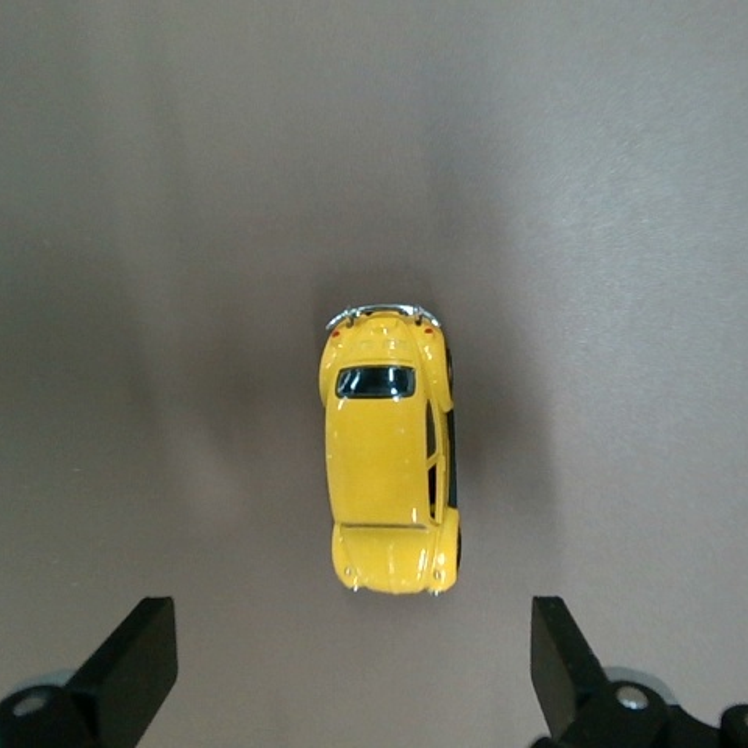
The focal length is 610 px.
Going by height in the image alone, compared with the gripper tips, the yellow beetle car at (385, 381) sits higher.
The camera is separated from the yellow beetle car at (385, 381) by 7.7 in.
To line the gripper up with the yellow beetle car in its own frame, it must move 2.3 in up.
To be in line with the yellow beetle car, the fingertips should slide 0.3 in to the right.
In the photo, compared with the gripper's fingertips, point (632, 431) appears higher.
